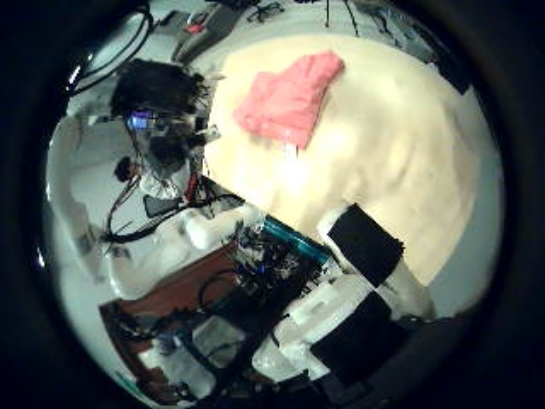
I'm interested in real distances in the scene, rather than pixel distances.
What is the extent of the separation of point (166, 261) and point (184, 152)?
364 mm

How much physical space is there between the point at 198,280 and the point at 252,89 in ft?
5.800

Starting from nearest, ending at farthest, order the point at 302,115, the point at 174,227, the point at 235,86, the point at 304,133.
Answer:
1. the point at 302,115
2. the point at 304,133
3. the point at 174,227
4. the point at 235,86

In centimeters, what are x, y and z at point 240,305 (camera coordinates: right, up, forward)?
(-15.2, -58.4, 58.1)

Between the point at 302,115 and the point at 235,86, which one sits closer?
the point at 302,115

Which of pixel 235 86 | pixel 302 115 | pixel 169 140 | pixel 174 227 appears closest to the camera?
pixel 169 140

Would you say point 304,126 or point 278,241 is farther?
point 278,241

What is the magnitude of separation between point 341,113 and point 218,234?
530 mm

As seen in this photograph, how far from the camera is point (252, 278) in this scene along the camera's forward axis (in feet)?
1.062

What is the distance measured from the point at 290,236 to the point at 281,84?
0.563 meters

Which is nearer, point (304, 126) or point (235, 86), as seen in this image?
point (304, 126)

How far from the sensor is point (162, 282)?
1.007 metres

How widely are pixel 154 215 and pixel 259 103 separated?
161.1 cm

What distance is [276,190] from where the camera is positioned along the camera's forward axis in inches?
18.56

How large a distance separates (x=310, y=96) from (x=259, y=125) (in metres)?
0.183

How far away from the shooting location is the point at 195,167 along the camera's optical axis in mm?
1328

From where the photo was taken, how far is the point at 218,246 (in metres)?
1.742

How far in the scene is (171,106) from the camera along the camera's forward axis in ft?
0.440

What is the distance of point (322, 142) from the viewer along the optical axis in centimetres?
34.4

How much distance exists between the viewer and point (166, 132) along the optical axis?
17.1cm

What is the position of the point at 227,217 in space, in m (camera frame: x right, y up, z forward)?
(-0.149, -0.059, 0.454)

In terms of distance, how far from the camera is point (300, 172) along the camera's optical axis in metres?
0.405

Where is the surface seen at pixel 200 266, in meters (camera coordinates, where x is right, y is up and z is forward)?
(-0.851, -0.819, 1.380)
